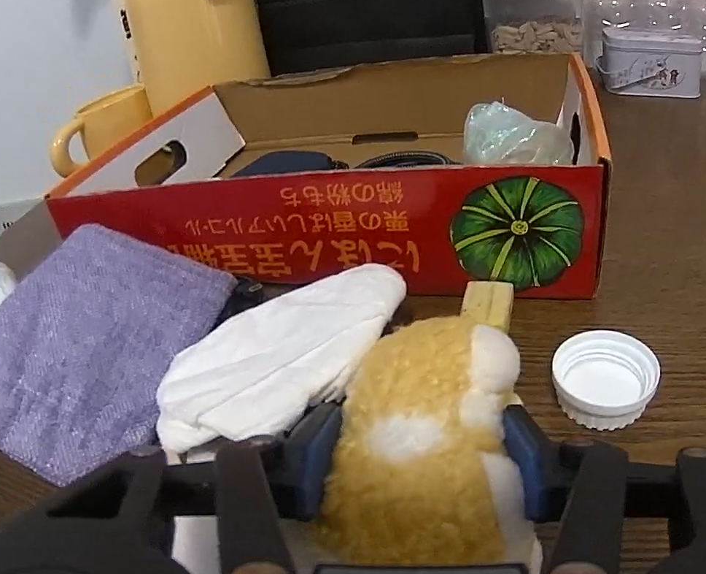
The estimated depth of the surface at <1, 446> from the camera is 18 cm.
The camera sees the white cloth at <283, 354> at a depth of 21 cm.
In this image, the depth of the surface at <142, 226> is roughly 29 cm.
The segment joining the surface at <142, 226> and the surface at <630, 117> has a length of 42 cm.
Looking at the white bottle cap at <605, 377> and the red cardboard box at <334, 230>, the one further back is the red cardboard box.
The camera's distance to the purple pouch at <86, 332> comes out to 23 cm.
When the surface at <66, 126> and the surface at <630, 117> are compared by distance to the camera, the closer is the surface at <630, 117>.
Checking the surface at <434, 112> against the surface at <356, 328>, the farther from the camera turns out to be the surface at <434, 112>.
